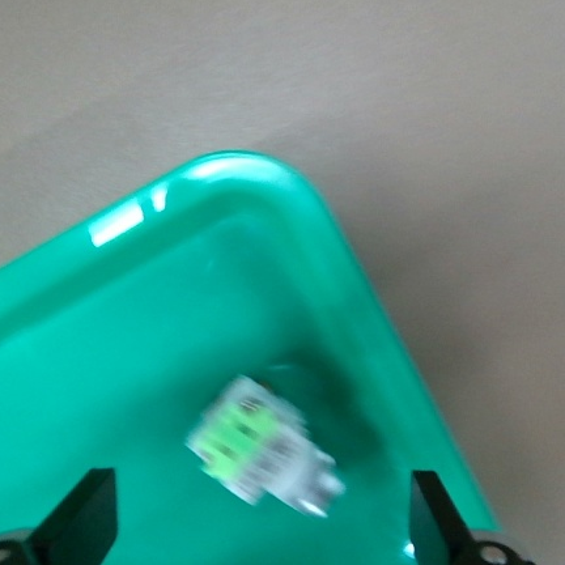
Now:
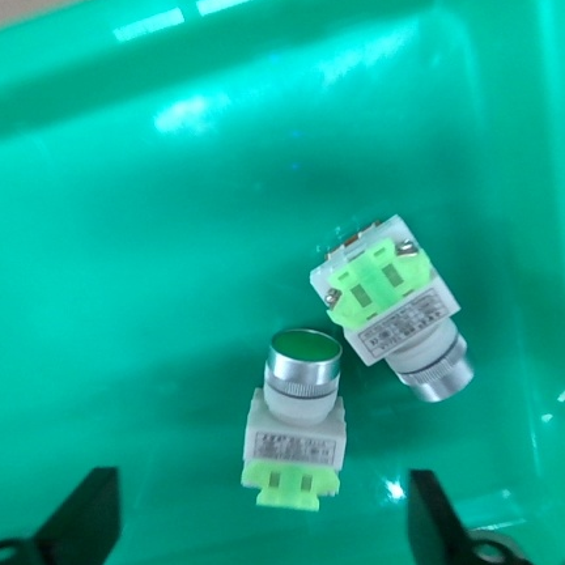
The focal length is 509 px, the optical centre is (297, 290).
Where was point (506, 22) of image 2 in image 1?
[283, 226]
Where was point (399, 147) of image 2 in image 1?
[241, 319]
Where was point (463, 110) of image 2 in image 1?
[281, 282]
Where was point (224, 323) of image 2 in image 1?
[142, 486]
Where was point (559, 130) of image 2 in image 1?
[339, 296]
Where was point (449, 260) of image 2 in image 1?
[308, 392]
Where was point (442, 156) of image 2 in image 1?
[276, 318]
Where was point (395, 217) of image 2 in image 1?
[247, 378]
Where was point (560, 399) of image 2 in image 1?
hidden
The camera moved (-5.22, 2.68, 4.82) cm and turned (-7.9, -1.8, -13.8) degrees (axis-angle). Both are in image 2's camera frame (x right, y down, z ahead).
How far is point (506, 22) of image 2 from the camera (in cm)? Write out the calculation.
In image 1: (283, 226)
Lens distortion: small
With the camera's turn undone = (283, 226) rotated by (7.9, 1.8, 13.8) degrees = (323, 154)
Parallax in x = 323 - 506 = -183 px
Pixels from centre = 323 - 297 = 26 px
Depth = (focal length * move right - pixels from centre * move ahead) / parallax = (509 * (-5.22) - 26 * 4.82) / (-183) = (-2656.98 - 125.32) / (-183) = -2782.3 / (-183) = 15.2 cm
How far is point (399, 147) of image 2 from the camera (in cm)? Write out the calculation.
In image 1: (241, 319)
Lens distortion: small
With the camera's turn undone = (241, 319) rotated by (7.9, 1.8, 13.8) degrees = (260, 237)
Parallax in x = 260 - 399 = -139 px
Pixels from centre = 260 - 297 = -37 px
Depth = (focal length * move right - pixels from centre * move ahead) / parallax = (509 * (-5.22) - (-37) * 4.82) / (-139) = (-2656.98 - (-178.34)) / (-139) = -2478.64 / (-139) = 17.8 cm
